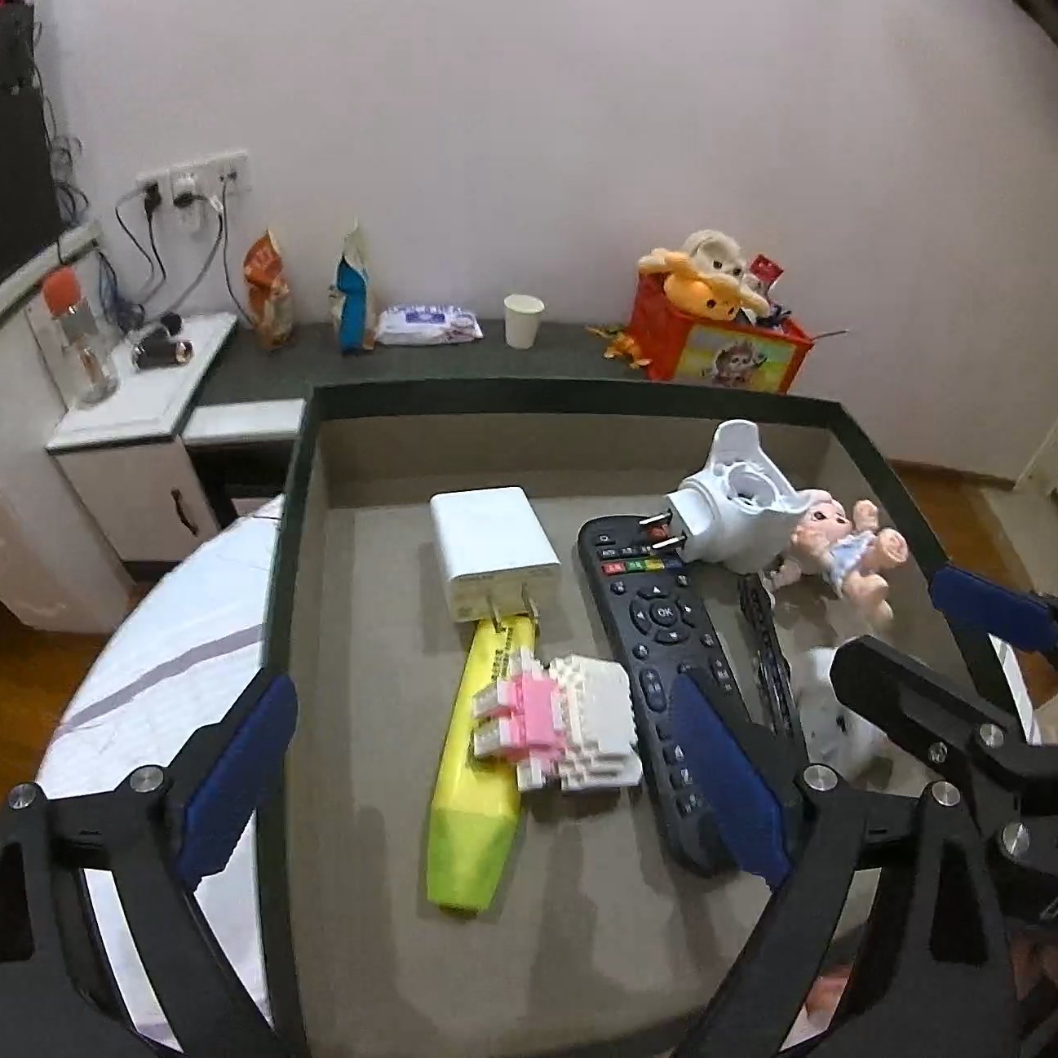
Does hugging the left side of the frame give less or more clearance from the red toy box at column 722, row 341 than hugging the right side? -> more
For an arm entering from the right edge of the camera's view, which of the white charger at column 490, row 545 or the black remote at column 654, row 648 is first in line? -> the black remote
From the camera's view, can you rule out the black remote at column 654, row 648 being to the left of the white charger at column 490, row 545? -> yes
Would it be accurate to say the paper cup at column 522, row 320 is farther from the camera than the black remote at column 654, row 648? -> yes
